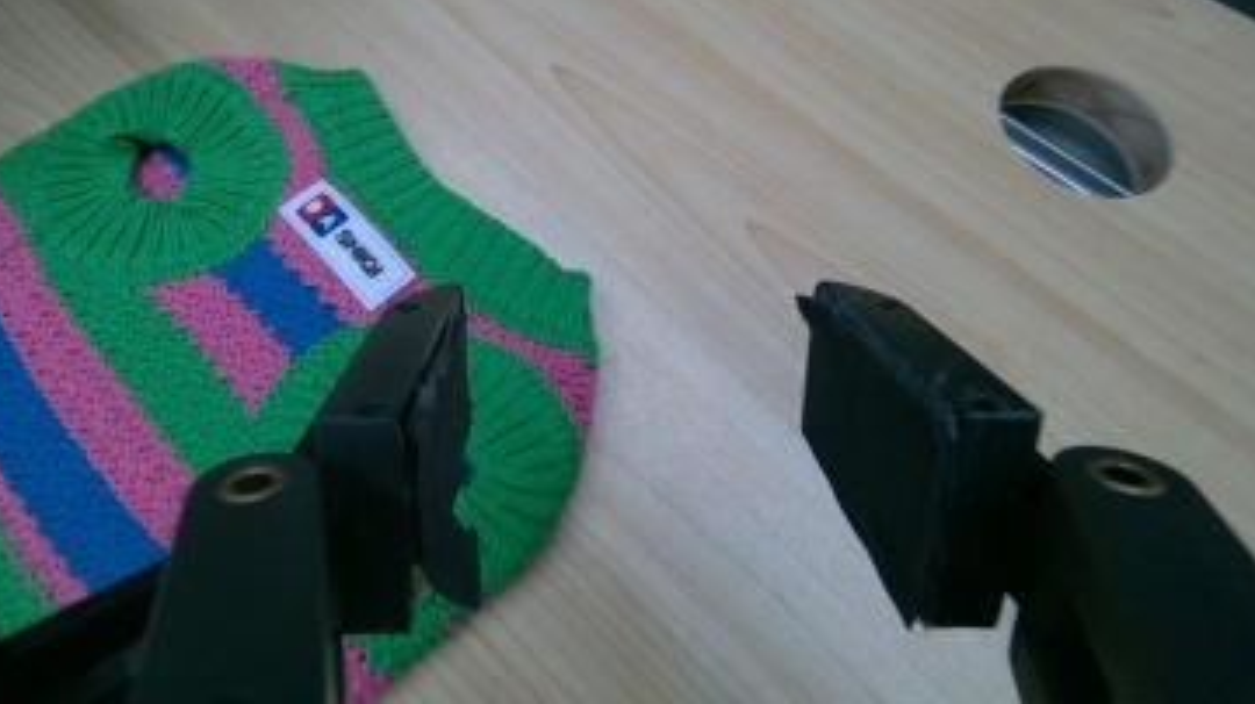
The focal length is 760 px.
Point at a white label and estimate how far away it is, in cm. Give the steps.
Location: (322, 214)
Edges: (325, 263), (369, 223)
Apparent size = √((369 - 325)² + (263 - 223)²) = 59 px
Real size ≈ 1.4 cm
Distance = focal length × real size / apparent size = 760 × 1.4 / 59 = 18.0 cm
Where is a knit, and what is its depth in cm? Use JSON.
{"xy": [106, 318], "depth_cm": 17.4}
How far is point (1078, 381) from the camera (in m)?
0.184
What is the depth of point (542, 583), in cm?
15.7
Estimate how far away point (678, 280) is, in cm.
19.3
